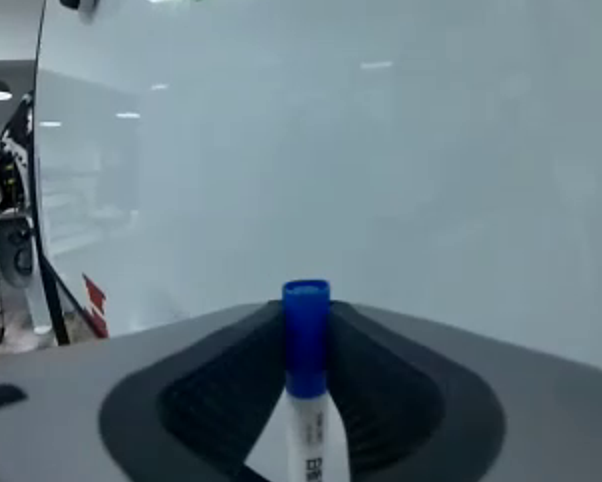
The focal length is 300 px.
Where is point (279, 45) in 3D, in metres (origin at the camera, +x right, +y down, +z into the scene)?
(-0.012, -0.097, 0.129)

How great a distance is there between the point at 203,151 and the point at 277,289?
0.318 ft

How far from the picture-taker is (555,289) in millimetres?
90

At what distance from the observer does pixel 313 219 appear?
0.469 feet

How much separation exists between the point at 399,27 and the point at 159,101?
0.19 m

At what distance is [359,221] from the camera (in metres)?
0.13

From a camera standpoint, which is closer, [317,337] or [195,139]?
[317,337]

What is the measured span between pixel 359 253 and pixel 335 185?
0.103ft

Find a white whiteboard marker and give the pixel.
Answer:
(309, 433)

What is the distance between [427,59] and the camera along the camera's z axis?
93 mm

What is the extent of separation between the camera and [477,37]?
8.0 cm

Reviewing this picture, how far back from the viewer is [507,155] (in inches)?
3.46

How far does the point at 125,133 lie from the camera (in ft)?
0.83

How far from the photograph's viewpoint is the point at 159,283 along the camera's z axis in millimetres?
259

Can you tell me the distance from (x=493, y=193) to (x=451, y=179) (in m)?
0.02

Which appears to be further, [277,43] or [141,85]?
[141,85]

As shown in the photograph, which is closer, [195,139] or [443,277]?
[443,277]

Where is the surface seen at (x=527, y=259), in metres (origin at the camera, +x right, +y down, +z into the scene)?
(0.078, 0.010, 0.093)
